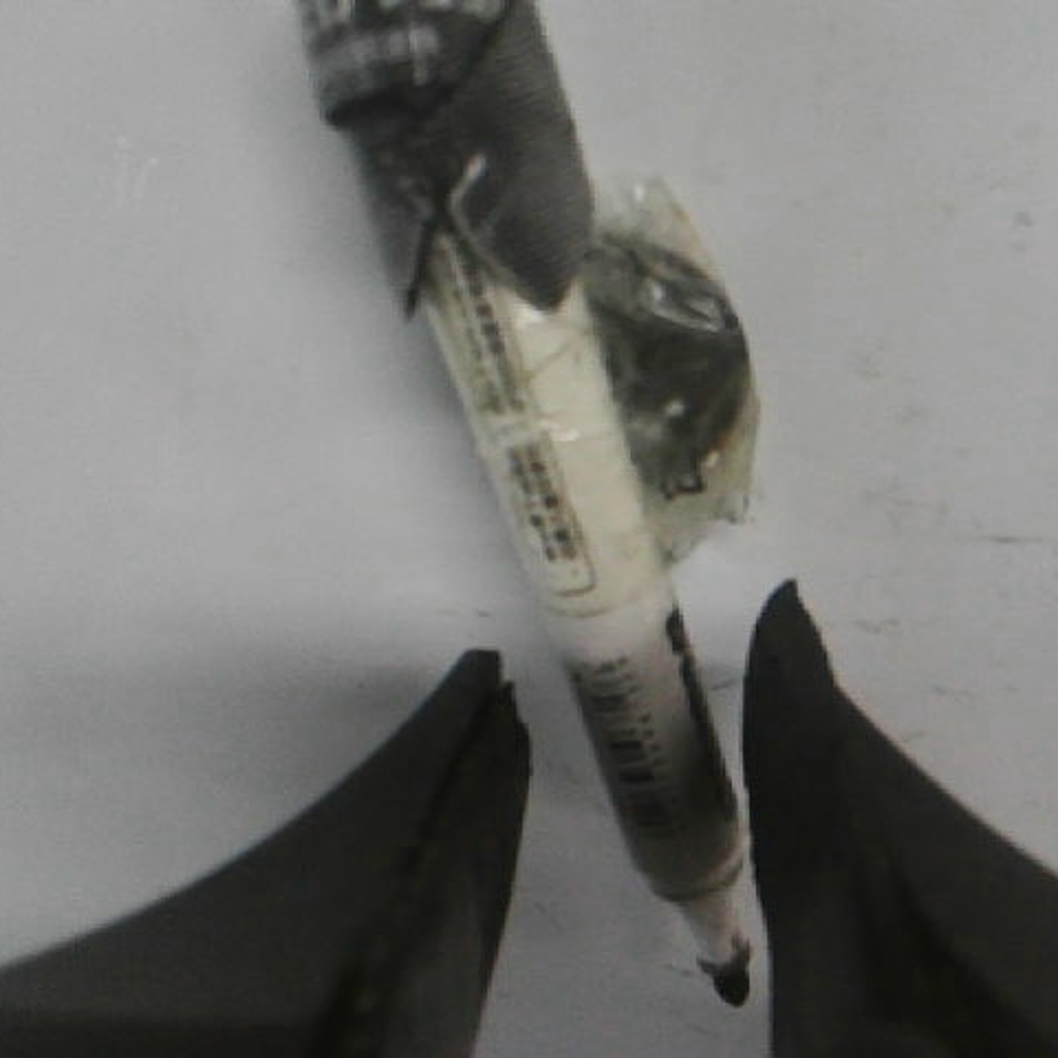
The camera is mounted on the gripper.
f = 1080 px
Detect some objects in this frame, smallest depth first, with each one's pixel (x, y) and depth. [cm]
white marker pen: [543, 417], 10.6 cm
clear plastic piece: [671, 336], 11.7 cm

